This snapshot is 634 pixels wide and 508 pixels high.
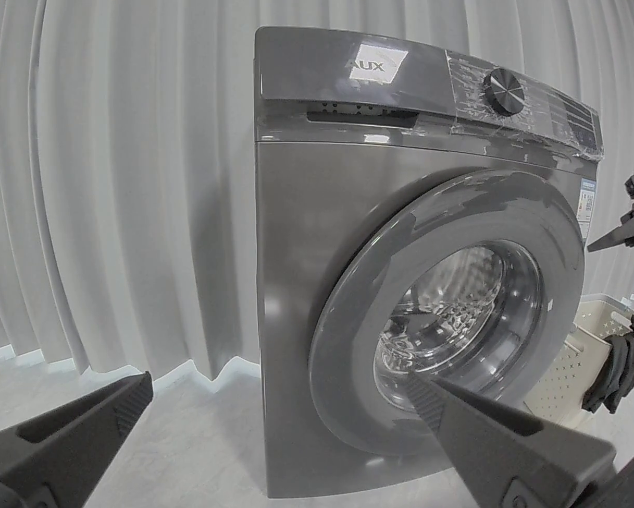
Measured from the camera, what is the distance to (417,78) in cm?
25.6

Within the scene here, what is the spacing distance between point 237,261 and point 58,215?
1.828 ft

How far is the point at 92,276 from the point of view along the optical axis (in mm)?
654

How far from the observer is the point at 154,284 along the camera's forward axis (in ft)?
2.268

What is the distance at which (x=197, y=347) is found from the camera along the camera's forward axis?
79.2 centimetres

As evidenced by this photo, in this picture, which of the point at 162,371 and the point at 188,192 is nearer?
the point at 188,192

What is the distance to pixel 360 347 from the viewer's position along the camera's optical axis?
1.088 feet

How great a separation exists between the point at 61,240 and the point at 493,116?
1003mm

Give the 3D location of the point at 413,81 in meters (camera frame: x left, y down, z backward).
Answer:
(-0.109, -0.181, -0.255)

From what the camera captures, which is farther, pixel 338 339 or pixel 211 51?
pixel 211 51

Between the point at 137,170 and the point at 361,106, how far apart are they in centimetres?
60.1

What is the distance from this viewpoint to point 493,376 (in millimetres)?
437

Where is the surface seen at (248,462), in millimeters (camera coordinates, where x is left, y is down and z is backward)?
(155, 538, -580)

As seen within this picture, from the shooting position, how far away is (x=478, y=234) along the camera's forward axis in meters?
0.315

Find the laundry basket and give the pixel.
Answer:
(577, 341)

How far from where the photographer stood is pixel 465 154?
295 mm

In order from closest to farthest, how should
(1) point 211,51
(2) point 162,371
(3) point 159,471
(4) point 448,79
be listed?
(4) point 448,79 → (3) point 159,471 → (1) point 211,51 → (2) point 162,371

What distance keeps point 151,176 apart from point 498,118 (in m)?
0.727
